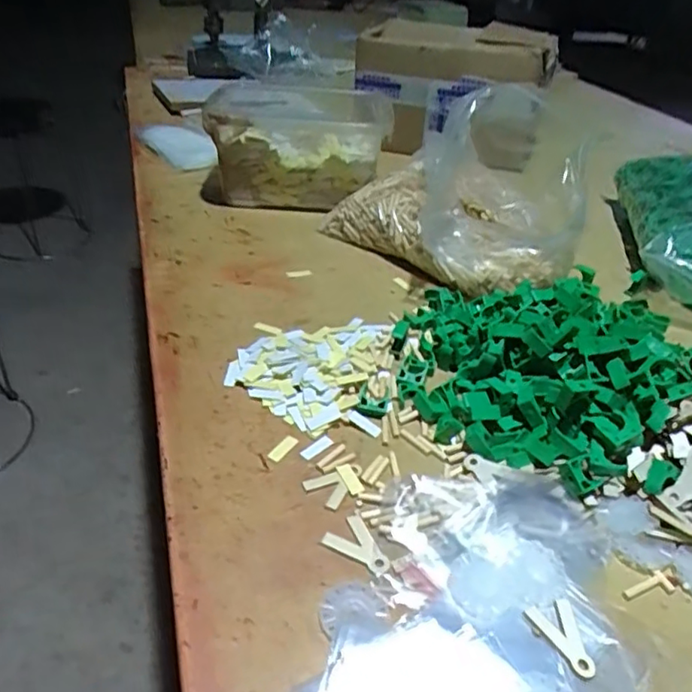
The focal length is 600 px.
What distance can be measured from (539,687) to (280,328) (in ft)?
1.195

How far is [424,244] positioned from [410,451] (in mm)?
275

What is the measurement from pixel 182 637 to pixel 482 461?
232 millimetres

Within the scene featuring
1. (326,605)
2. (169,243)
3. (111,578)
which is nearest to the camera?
(326,605)

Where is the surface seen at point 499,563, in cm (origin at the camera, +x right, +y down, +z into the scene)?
(9.6, 13.6, 37.6)

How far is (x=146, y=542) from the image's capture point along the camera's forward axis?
115.4cm

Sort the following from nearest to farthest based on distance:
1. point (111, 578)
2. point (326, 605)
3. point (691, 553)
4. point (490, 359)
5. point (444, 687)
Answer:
point (444, 687) → point (326, 605) → point (691, 553) → point (490, 359) → point (111, 578)

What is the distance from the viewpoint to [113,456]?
51.84 inches

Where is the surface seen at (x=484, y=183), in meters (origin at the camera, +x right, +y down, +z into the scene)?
(0.171, -0.200, 0.744)

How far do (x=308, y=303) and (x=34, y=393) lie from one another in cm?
114.8

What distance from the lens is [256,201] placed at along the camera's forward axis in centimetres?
79.0

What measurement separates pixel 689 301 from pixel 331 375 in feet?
1.394

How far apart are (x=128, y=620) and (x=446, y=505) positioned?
2.777ft

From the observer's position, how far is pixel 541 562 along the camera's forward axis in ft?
1.239

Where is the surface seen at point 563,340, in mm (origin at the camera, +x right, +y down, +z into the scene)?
(172, -4, 478)

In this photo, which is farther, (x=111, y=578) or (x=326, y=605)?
(x=111, y=578)

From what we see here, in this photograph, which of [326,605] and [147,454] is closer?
[326,605]

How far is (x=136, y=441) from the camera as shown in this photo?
4.412ft

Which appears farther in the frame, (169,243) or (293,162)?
(293,162)

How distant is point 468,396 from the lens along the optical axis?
1.584ft

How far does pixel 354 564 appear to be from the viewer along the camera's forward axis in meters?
0.376

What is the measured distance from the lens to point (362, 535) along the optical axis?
0.393 metres

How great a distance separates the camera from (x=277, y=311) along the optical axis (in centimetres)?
60.4
